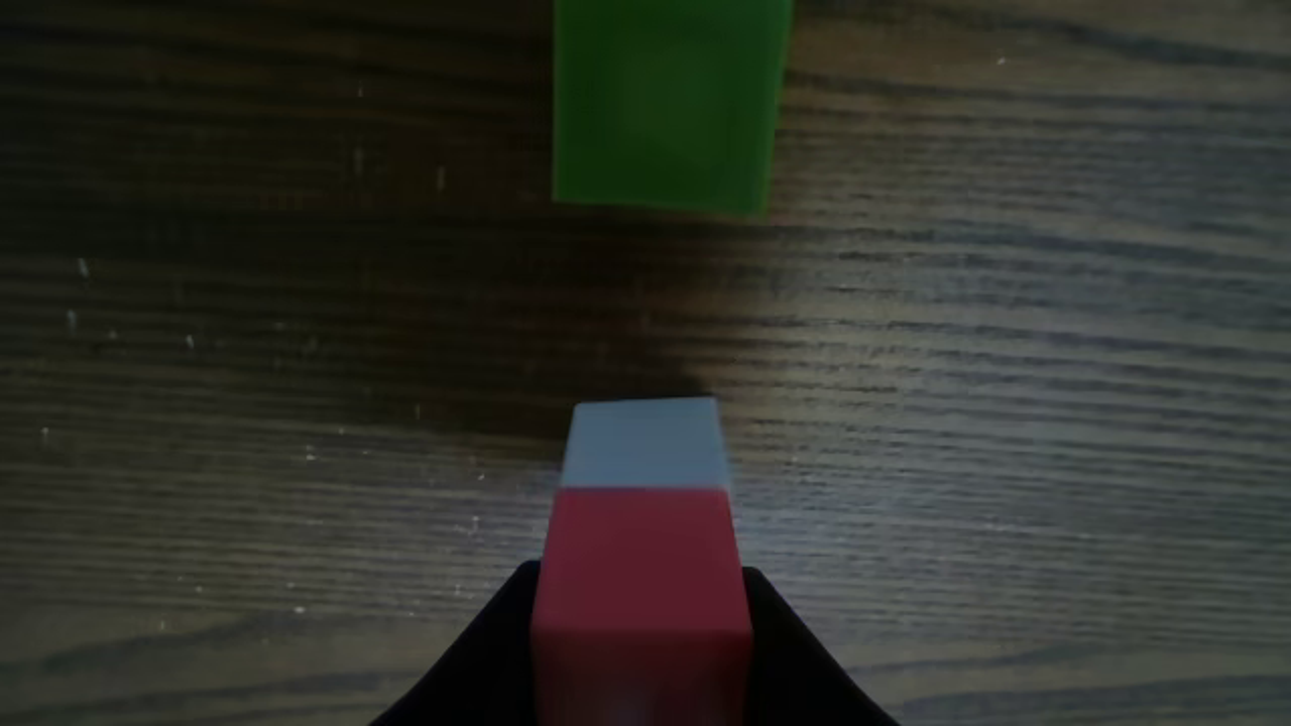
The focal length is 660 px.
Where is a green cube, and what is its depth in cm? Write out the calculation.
Location: (666, 101)
Opposite edges: (553, 107), (777, 107)
Size in the image = 777 - 553 = 224 px
Physical size ≈ 2.5 cm
Distance = focal length · physical size / size in the image = 660 · 2.5 / 224 = 7.4 cm
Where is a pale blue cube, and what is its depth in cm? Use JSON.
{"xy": [642, 444], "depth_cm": 10.8}
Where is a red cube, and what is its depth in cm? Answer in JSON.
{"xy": [640, 585], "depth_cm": 7.9}
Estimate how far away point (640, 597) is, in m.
0.077
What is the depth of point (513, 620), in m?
0.079
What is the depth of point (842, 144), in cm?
10.1
